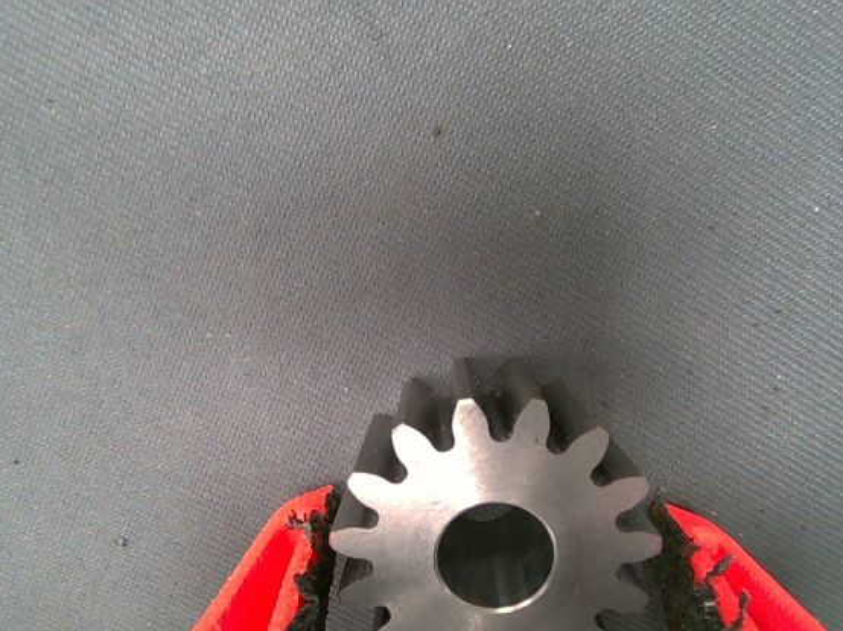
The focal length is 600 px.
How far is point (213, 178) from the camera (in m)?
0.091
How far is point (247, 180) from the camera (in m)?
0.091
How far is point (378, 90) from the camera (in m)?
0.089
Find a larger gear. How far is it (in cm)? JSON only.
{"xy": [495, 546], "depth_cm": 8.7}
